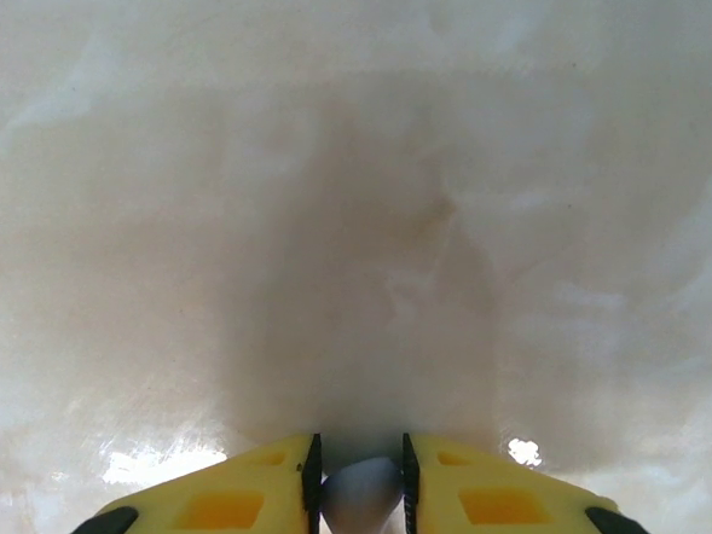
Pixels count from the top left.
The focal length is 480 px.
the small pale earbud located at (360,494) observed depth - 89 mm
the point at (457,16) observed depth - 74 mm
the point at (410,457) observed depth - 80 mm
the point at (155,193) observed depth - 81 mm
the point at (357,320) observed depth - 86 mm
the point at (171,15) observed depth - 74 mm
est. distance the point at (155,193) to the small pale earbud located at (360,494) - 66 mm
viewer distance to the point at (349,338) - 87 mm
